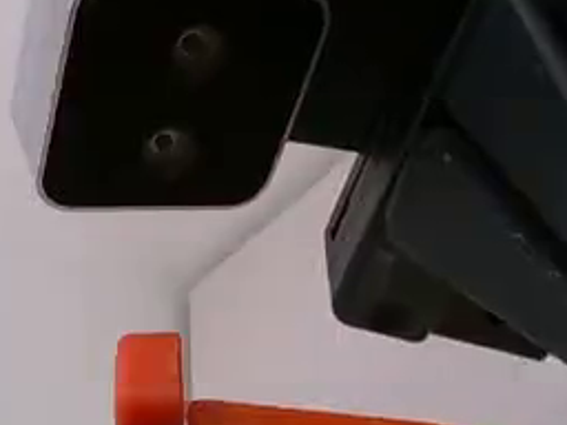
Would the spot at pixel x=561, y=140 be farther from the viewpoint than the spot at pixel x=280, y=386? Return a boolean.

false

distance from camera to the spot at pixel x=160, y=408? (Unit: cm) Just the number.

6.8

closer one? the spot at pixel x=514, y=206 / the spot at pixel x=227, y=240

spot at pixel x=514, y=206

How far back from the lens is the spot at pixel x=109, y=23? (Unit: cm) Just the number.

12.1

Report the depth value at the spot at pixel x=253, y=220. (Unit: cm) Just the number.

103.2

